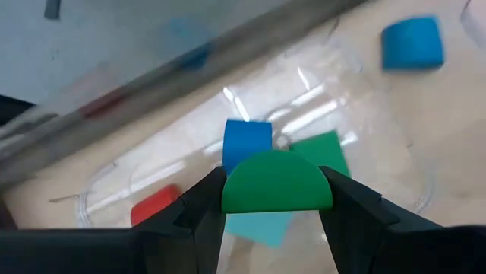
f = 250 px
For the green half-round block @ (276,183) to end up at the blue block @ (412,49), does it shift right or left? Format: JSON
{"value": "right"}
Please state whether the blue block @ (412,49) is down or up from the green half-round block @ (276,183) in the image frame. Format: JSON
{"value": "up"}
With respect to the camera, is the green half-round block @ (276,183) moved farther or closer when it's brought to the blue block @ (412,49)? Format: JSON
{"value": "farther"}
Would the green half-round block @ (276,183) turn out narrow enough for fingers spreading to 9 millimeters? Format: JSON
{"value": false}
